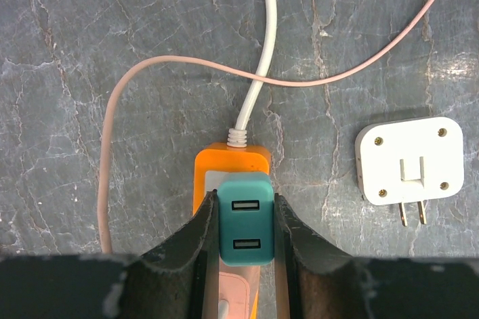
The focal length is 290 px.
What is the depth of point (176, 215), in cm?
23.3
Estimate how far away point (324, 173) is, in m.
0.216
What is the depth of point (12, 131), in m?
0.233
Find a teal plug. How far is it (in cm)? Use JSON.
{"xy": [246, 189], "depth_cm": 13.5}
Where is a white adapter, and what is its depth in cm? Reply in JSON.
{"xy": [410, 149], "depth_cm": 19.1}
